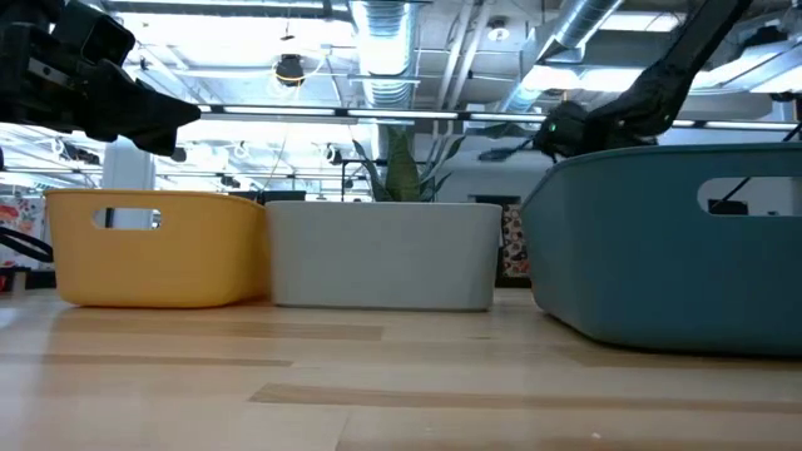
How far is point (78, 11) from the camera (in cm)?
35.9
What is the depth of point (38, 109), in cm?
29.9
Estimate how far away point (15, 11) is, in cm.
36.8
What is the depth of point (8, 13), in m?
0.364
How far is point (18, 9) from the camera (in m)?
0.369
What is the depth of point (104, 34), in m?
0.377
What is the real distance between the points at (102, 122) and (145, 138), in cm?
4.9
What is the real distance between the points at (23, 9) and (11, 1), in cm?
0.8
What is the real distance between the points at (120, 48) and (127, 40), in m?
0.010
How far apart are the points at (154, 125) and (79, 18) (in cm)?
10.5
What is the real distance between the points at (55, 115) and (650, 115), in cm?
58.7
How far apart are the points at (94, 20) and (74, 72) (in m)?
0.049
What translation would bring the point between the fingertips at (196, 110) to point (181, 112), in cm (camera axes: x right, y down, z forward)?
-1.0, 0.3, -0.7
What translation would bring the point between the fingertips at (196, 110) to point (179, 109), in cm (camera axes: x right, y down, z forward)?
-1.1, 0.1, -0.7
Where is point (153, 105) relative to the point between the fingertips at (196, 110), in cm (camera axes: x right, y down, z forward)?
-3.2, -0.1, -1.3
